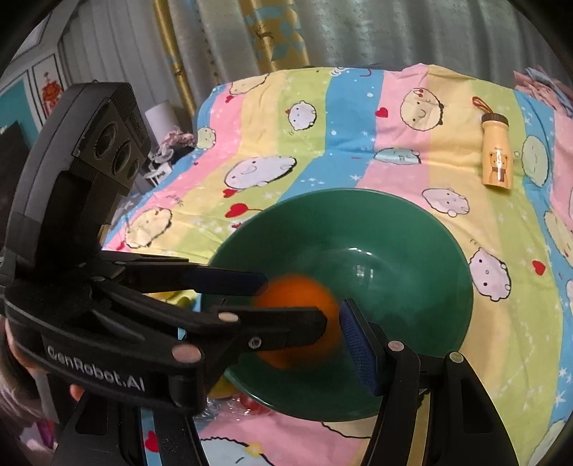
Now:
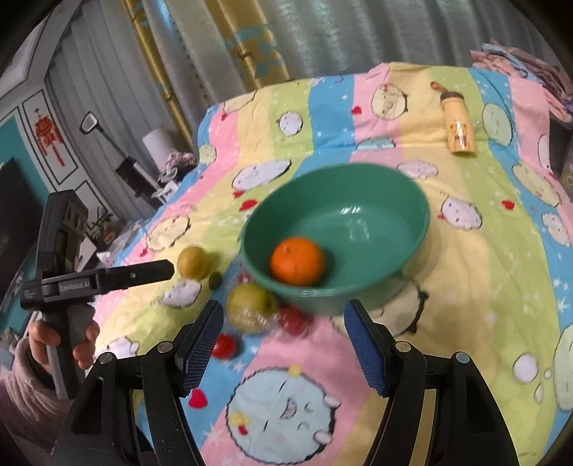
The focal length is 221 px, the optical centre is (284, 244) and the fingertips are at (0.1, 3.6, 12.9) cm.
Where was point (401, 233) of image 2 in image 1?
[419, 295]
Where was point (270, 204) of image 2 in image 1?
[265, 220]
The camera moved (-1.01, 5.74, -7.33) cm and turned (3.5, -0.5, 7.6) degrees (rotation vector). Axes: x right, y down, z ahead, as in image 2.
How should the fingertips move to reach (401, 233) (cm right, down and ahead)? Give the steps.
In image 1: (419, 295)
Lens distortion: too large to triangulate
Depth by eye ≈ 25.0 cm
Right of the camera ≈ 14.7 cm
Down from the camera ≈ -1.4 cm
Offset = (right, down, depth) - fingertips = (14.7, -1.4, 25.0) - (0.1, 3.6, 12.9) = (14.6, -5.0, 12.1) cm
Between the fingers? no
